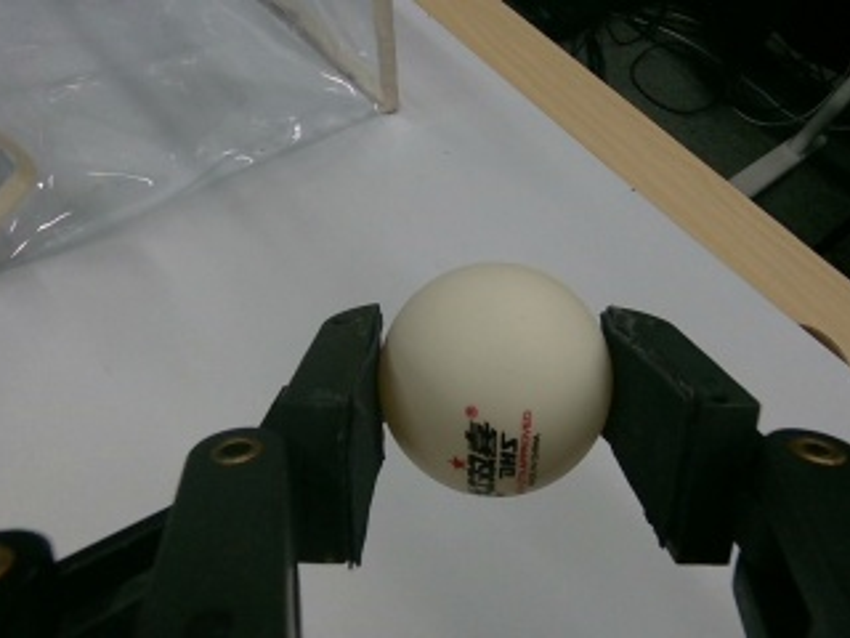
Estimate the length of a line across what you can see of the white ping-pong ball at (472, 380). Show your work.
Actual size ≈ 3.5 cm
Endpoints: (381, 380), (609, 380)
Size in the image = 609 − 381 = 228 px
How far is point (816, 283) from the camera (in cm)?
37.5
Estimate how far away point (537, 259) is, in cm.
31.4
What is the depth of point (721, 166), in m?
1.406
